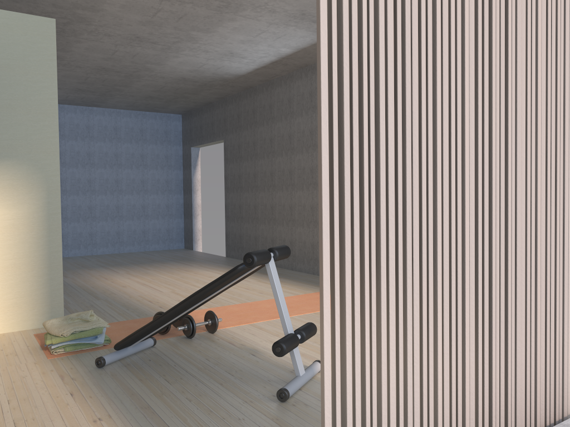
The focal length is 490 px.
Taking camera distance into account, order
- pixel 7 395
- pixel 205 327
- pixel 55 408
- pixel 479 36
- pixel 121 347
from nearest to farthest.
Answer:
1. pixel 479 36
2. pixel 55 408
3. pixel 7 395
4. pixel 121 347
5. pixel 205 327

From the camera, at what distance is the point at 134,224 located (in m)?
9.68

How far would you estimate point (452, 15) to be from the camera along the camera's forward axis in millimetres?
1346

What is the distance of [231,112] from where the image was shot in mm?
8335

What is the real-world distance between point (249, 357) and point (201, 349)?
0.38 m

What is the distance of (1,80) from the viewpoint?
3.82 m

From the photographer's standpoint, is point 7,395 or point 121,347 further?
point 121,347

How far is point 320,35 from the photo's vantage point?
1104mm

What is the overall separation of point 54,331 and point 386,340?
2827 millimetres

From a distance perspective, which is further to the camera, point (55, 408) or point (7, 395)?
point (7, 395)

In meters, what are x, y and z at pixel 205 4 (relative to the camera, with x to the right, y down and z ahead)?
(-0.71, -1.87, 4.40)

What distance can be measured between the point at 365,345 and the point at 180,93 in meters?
7.51

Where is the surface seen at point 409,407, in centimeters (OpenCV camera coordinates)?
(32, 50, 128)

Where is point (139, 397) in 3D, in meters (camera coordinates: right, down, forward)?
(-0.75, 0.96, 2.57)

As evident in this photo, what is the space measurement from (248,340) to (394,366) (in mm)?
2447

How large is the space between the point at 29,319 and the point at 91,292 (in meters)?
1.58

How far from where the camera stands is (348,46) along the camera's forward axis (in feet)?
3.74

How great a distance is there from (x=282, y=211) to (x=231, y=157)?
5.90ft

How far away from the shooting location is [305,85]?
6.57m

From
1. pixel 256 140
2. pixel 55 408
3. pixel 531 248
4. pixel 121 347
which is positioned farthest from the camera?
pixel 256 140

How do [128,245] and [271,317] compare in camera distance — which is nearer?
[271,317]

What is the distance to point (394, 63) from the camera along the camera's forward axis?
1261 mm

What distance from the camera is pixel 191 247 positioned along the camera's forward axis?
996 cm
